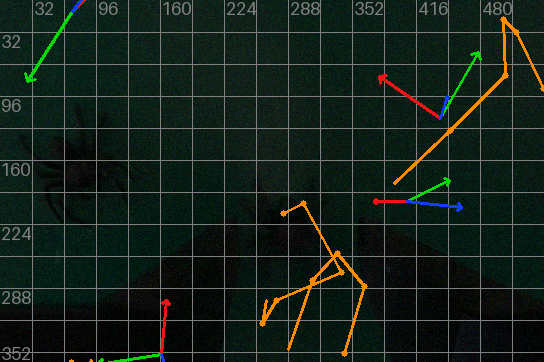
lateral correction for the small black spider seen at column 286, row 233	Left: 0.4 centimeters
